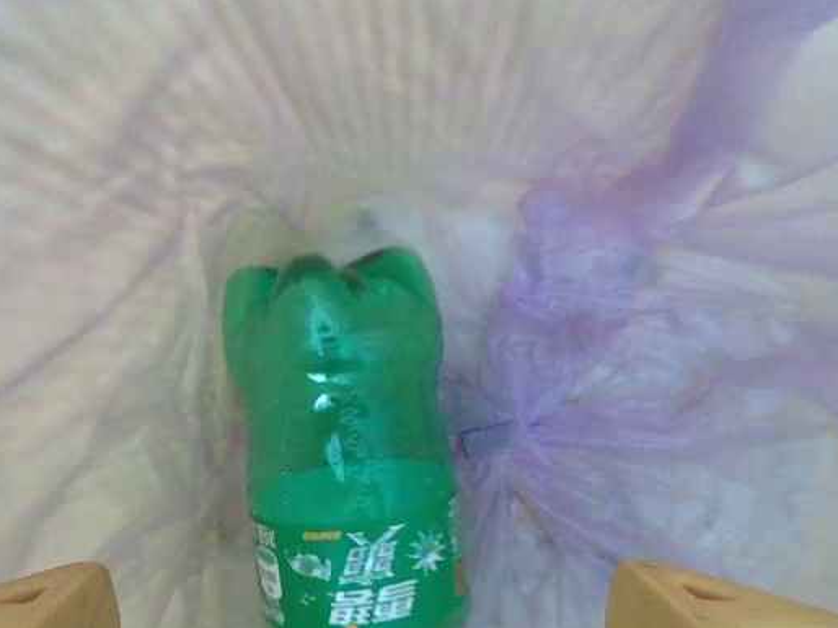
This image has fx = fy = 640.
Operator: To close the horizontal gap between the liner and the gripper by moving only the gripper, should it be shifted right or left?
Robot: Left.
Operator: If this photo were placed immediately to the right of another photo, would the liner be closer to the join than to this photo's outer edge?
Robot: Yes.
